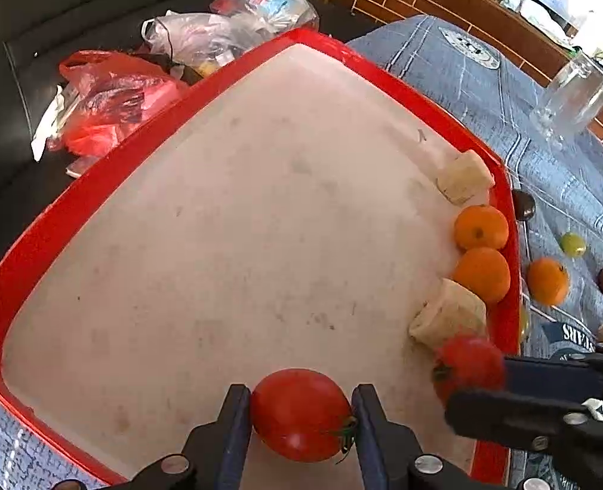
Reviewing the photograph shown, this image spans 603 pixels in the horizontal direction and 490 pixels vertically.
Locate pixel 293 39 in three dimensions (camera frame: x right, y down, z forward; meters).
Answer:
(-0.006, -0.161, 0.256)

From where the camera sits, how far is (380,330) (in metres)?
0.165

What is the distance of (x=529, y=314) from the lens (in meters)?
0.222

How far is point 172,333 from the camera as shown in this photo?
0.424ft

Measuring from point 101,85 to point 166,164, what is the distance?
0.482 meters

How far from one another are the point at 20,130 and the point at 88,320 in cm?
67.4

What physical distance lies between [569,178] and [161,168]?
0.413m

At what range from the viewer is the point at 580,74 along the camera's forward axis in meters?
0.352

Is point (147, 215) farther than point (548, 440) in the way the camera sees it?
Yes

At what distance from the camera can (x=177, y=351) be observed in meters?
0.126

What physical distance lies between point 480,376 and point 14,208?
70.3cm

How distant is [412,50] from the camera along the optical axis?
1.369ft

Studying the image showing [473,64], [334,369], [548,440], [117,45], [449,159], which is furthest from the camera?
[117,45]

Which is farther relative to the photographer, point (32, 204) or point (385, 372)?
point (32, 204)

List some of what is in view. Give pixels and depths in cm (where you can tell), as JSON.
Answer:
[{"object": "clear glass jar", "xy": [573, 94]}, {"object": "red tray", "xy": [21, 279], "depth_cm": 10.3}, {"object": "round red tomato", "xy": [300, 415], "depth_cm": 9.7}]

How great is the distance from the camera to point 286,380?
0.105 meters

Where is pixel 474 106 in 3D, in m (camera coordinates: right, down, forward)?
(0.207, -0.175, 0.393)

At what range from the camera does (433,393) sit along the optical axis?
0.155 metres
